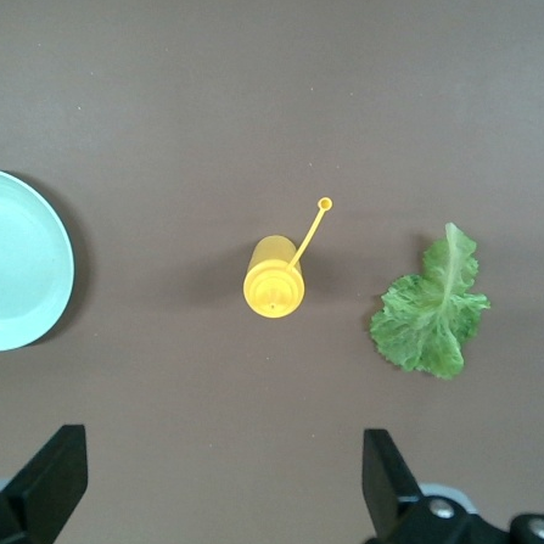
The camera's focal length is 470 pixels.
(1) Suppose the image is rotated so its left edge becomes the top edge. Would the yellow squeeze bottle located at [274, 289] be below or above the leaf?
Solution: above
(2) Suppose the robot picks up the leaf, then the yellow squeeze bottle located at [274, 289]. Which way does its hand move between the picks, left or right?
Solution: left
